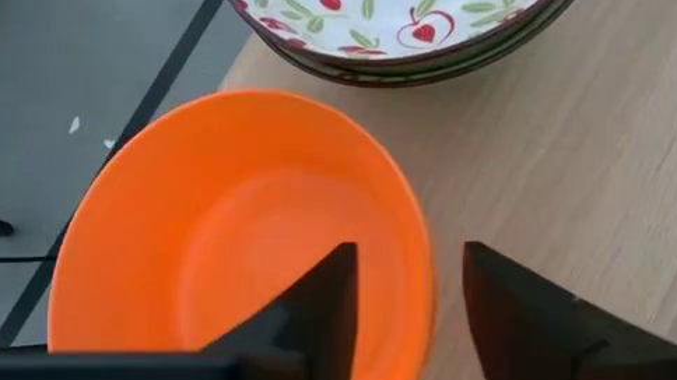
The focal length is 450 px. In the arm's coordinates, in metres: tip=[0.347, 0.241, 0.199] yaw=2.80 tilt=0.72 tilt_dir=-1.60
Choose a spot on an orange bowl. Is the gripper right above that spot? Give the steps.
Orange bowl: pixel (252, 182)
Going straight down, the gripper lands at: (443, 290)
Gap right in the image: about -0.068 m
Gap up in the image: about 0.041 m
Image right, in the arm's axes = (cos(yaw), sin(yaw)) = (cos(2.80), sin(2.80)) = (-0.942, 0.335)
Image up, in the arm's axes = (-sin(yaw), cos(yaw)) = (-0.335, -0.942)
Move = gap right * image right + gap up * image up = -0.068 * (-0.942, 0.335) + 0.041 * (-0.335, -0.942) = (0.050, -0.061) m
Target = tip + move = (0.347, 0.241) + (0.050, -0.061) = (0.397, 0.180) m
Distance to move = sqrt(0.050^2 + (-0.061)^2) = 0.079 m
Lined up (within 0.02 m)? 0.079 >= 0.02, so no
